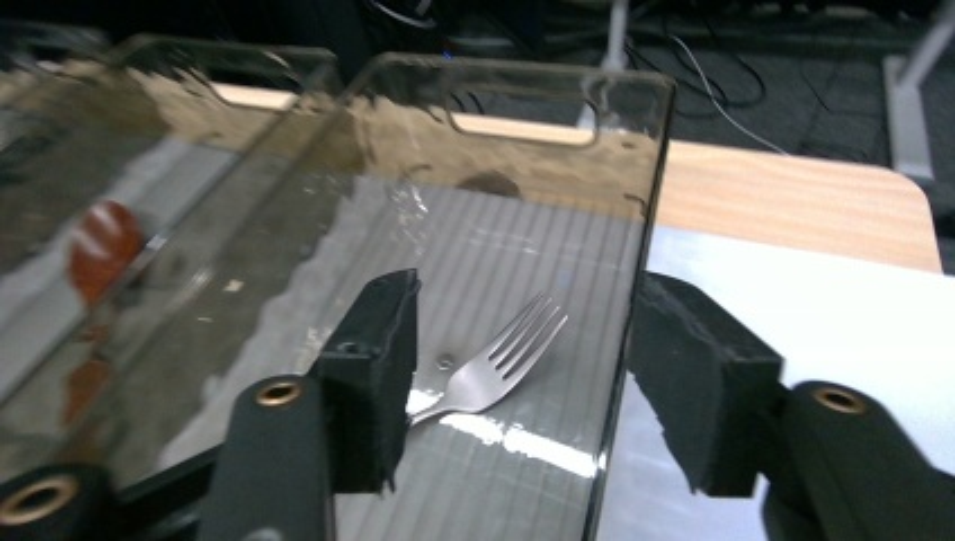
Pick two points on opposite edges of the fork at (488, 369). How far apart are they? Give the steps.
True span: about 2.2 cm
Opposite edges: (475, 356), (510, 391)
Span in pixels = sqrt((510 - 475)^2 + (391 - 356)^2) = 49 px
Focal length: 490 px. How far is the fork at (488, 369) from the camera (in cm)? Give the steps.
Depth = focal length * true span / span in pixels = 490 * 2.2 / 49 = 22.0 cm
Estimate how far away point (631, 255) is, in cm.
25.4
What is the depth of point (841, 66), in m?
1.388
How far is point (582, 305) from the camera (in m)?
0.239
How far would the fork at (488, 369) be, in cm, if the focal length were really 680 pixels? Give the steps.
Depth = focal length * true span / span in pixels = 680 * 2.2 / 49 = 30.5 cm
